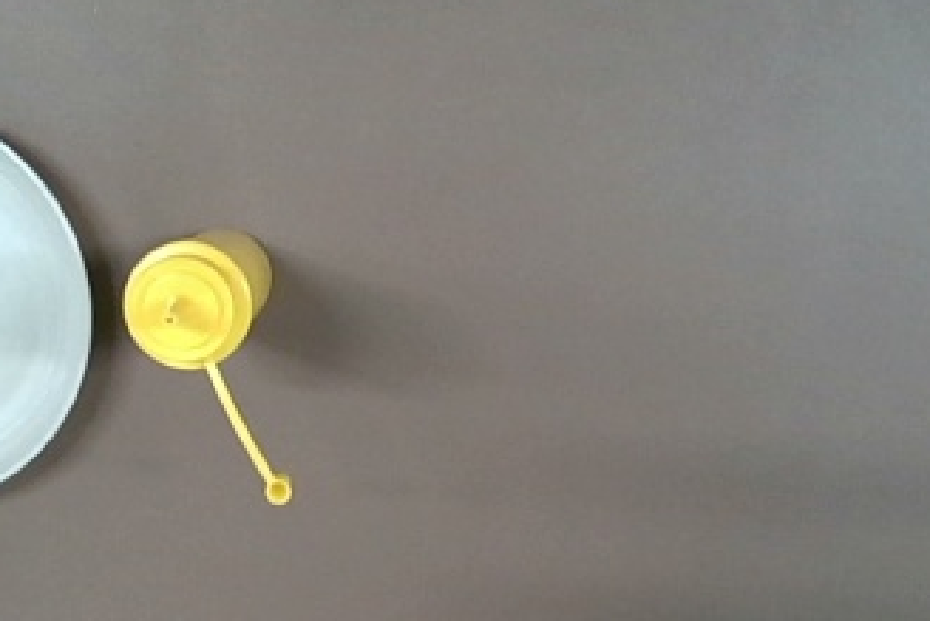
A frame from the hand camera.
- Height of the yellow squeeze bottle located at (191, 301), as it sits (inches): 6
